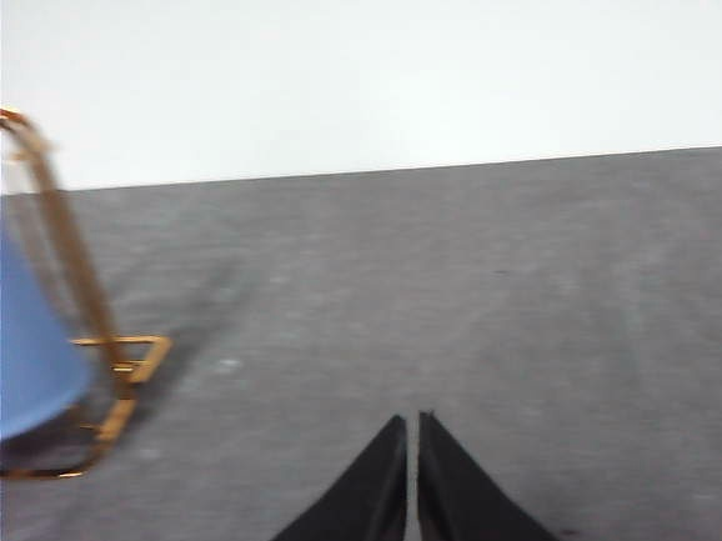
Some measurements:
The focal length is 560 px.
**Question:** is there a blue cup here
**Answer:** Yes

